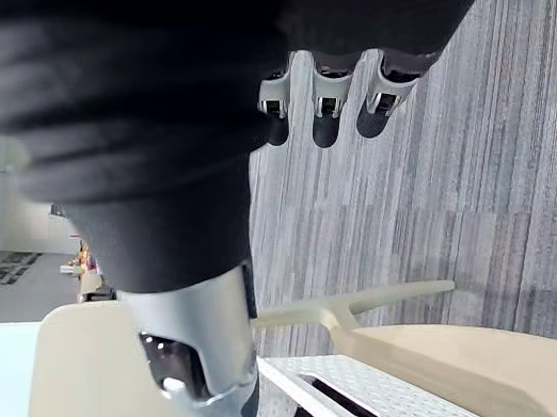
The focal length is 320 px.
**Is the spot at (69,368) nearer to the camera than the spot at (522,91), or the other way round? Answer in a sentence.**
The spot at (69,368) is nearer the lens.

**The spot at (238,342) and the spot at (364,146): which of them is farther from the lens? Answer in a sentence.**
That's the spot at (364,146).

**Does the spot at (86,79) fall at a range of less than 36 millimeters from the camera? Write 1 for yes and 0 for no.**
0

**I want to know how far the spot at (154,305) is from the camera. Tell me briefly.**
Around 64 millimeters.

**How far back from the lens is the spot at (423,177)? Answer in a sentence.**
The camera is 818 millimeters from the spot at (423,177).

